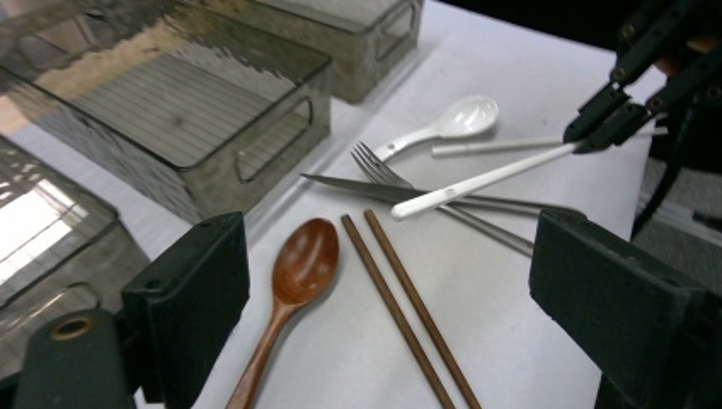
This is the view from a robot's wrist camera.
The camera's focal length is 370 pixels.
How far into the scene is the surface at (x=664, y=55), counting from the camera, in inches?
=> roughly 8.0 inches
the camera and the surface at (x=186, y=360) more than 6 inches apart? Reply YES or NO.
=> NO
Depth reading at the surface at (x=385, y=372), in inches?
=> roughly 8.8 inches
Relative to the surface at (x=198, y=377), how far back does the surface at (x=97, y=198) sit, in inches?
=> roughly 5.0 inches
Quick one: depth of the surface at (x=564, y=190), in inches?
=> roughly 12.6 inches
